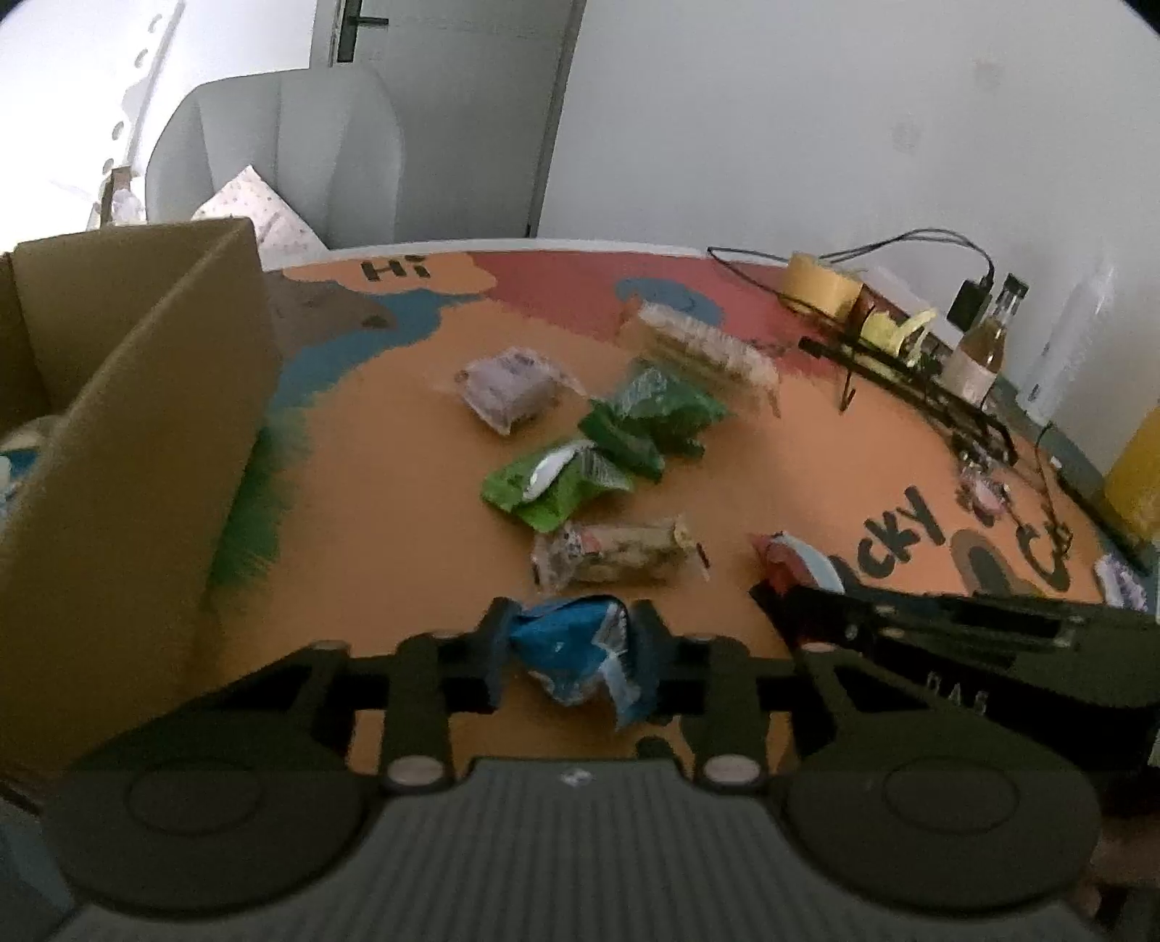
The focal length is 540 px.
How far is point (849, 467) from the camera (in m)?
0.303
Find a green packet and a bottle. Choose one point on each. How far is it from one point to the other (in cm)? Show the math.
Green packet: at (545, 485), depth ≈ 20.5 cm
Bottle: at (976, 361), depth ≈ 39.6 cm
Difference in the image plane ≈ 41.0 cm
Depth difference = 39.6 − 20.5 = 19.1 cm
Distance = √(difference in the image plane² + depth difference²) = √(41.0² + 19.1²) = 45.2 cm
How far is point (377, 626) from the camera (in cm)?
17.3
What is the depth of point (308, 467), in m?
0.219
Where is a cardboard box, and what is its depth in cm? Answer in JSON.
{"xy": [138, 332], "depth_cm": 10.3}
